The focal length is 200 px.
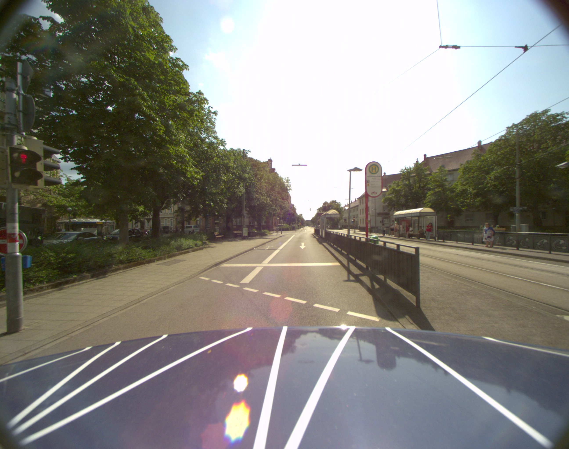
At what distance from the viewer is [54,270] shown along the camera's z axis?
5.29 metres

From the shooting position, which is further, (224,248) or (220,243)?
(220,243)

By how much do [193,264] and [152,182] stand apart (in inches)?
305

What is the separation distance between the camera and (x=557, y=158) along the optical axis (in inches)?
732

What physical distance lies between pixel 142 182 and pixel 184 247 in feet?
17.0

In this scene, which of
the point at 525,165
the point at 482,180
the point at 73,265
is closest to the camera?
the point at 73,265

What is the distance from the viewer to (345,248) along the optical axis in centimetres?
943

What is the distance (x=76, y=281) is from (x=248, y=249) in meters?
9.00

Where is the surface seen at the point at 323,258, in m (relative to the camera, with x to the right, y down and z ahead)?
(1.89, 1.58, 9.85)

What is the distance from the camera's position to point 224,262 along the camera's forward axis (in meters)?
9.30

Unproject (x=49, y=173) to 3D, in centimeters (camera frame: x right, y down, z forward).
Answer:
(-397, -89, 336)

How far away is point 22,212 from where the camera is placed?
8.18 meters

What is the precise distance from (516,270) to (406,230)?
15.7 m

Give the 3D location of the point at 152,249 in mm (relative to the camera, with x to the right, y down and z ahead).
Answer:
(-6180, 1052, 9277)

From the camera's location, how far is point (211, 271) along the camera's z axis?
7.75m

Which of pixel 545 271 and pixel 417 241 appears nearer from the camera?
pixel 545 271

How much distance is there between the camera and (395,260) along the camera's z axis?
362 inches

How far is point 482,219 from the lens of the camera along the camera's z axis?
130 feet

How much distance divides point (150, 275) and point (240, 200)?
20110 mm

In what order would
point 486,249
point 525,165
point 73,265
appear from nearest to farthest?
point 73,265, point 486,249, point 525,165

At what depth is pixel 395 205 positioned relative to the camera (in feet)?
150

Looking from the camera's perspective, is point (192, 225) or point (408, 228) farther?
point (192, 225)

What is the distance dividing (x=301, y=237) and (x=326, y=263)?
64.5 ft
